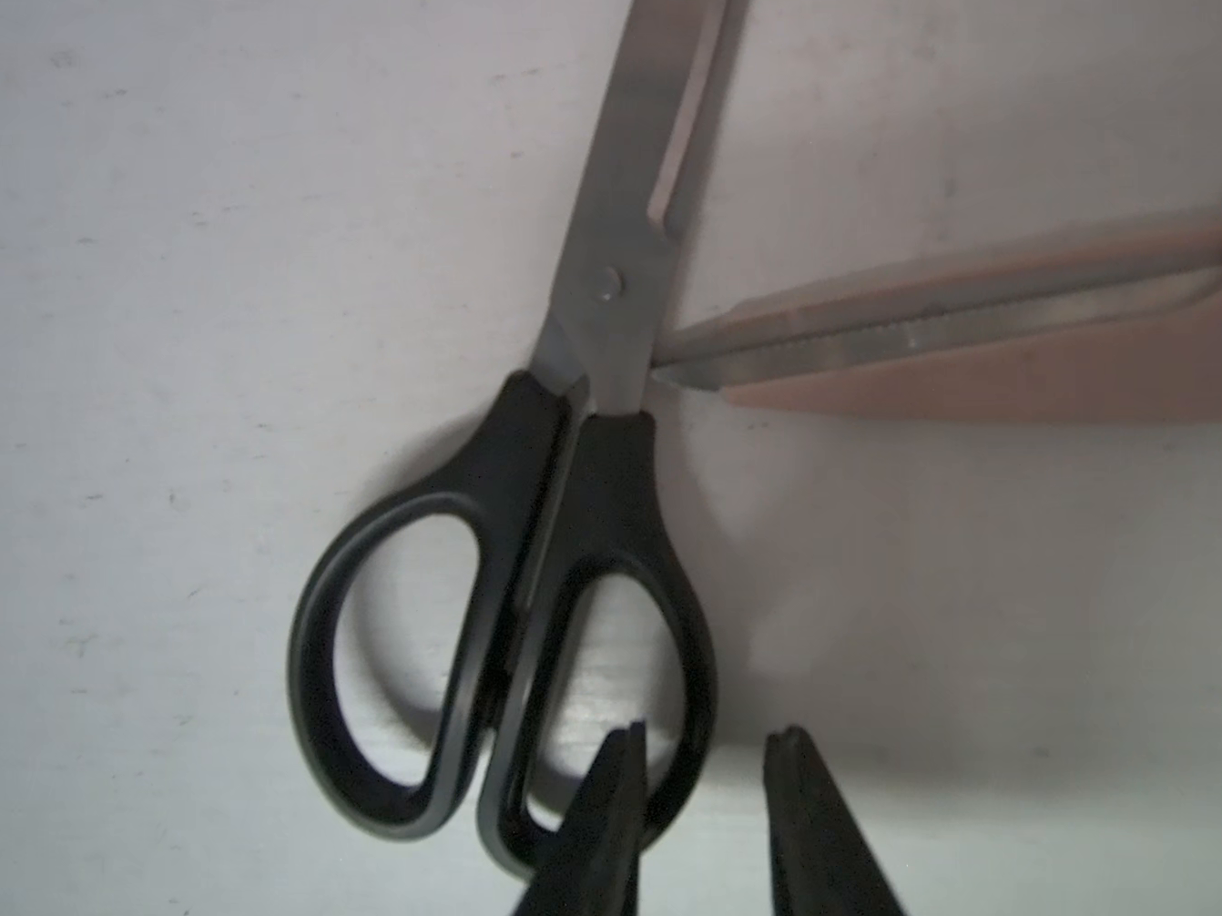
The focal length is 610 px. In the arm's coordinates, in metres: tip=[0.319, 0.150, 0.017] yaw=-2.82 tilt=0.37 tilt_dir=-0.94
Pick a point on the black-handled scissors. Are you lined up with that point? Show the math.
Black-handled scissors: pixel (562, 532)
Where the gripper would land: (698, 760)
Offset right in the image ~ -0.021 m
Offset up in the image ~ 0.033 m
Image right, in the arm's axes = (cos(yaw), sin(yaw)) = (cos(-2.82), sin(-2.82)) = (-0.949, -0.316)
Image up, in the arm's axes = (-sin(yaw), cos(yaw)) = (0.316, -0.949)
Move = offset right * image right + offset up * image up = -0.021 * (-0.949, -0.316) + 0.033 * (0.316, -0.949) = (0.030, -0.025) m
New position = tip + move = (0.319, 0.150) + (0.030, -0.025) = (0.349, 0.125) m
Distance to move = sqrt(0.030**2 + (-0.025)**2) = 0.039 m
Lined up (within 0.02 m)? 0.039 >= 0.02, so no
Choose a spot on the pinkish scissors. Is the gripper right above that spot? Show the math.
Pinkish scissors: pixel (1051, 341)
Where the gripper would land: (698, 760)
Offset right in the image ~ 0.049 m
Offset up in the image ~ 0.061 m
Image right, in the arm's axes = (cos(yaw), sin(yaw)) = (cos(-2.82), sin(-2.82)) = (-0.949, -0.316)
Image up, in the arm's axes = (-sin(yaw), cos(yaw)) = (0.316, -0.949)
Move = offset right * image right + offset up * image up = 0.049 * (-0.949, -0.316) + 0.061 * (0.316, -0.949) = (-0.027, -0.073) m
New position = tip + move = (0.319, 0.150) + (-0.027, -0.073) = (0.292, 0.077) m
Distance to move = sqrt((-0.027)**2 + (-0.073)**2) = 0.078 m
Lined up (within 0.02 m)? 0.078 >= 0.02, so no
